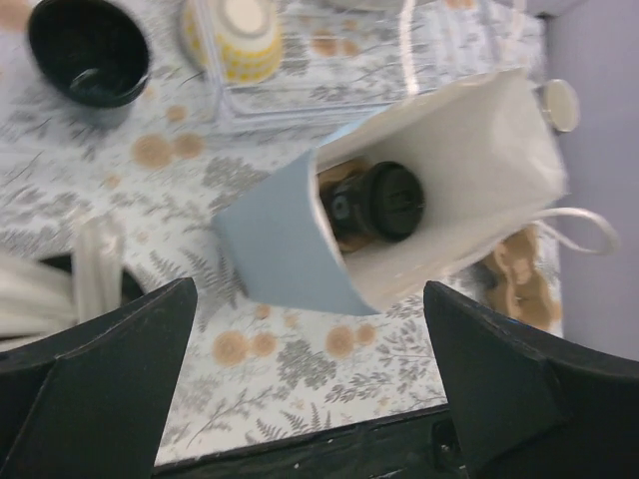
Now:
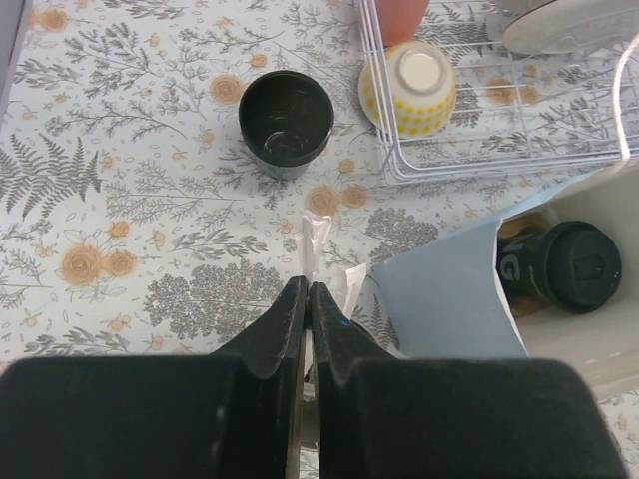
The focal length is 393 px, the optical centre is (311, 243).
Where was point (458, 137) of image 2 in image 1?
[289, 86]
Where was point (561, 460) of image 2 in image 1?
on the gripper
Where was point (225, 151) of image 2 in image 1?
[19, 92]
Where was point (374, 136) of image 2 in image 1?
[204, 81]
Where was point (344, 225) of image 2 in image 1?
[180, 176]
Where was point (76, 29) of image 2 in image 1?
out of view
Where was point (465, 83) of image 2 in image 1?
[293, 32]
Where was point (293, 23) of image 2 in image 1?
out of view
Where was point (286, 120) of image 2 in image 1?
[96, 56]
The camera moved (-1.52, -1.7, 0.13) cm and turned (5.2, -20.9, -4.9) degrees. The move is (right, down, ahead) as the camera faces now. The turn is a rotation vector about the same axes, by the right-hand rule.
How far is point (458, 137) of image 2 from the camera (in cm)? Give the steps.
Same point in image 1: (289, 86)
Lens distortion: small
With the camera's turn undone = (289, 86) rotated by (-5.2, 20.9, 4.9) degrees = (447, 124)
Parallax in y = 124 - 137 = -13 px
Pixels from centre = 124 - 243 = -119 px
Depth = (focal length × move down - pixels from centre × move ahead) / parallax = (393 × (-1.7) - (-119) × 0.13) / (-13) = (-668.1 - (-15.47)) / (-13) = -652.63 / (-13) = 50.2 cm
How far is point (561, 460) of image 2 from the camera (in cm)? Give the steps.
Same point in image 1: it moves with the camera, so can't triangulate
Estimated depth ≈ 2.9 cm
